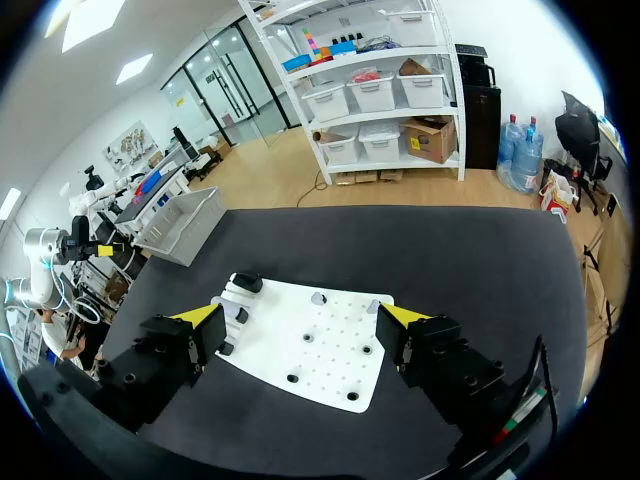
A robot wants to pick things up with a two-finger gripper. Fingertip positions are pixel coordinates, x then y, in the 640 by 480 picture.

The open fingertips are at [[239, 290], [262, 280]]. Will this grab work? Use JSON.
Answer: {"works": false, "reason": "too_narrow"}

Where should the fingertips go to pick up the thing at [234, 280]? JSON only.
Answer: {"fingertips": [[237, 298], [254, 269]]}

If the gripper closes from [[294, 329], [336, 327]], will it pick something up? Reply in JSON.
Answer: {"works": false, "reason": "misses"}

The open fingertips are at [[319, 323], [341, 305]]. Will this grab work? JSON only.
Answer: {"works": false, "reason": "misses"}

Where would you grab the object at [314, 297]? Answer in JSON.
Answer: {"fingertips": [[310, 311], [332, 295]]}

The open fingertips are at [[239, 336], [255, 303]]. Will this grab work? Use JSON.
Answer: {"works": true}

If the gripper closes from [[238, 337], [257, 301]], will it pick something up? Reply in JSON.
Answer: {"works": true}

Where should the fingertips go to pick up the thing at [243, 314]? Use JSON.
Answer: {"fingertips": [[239, 333], [255, 305]]}

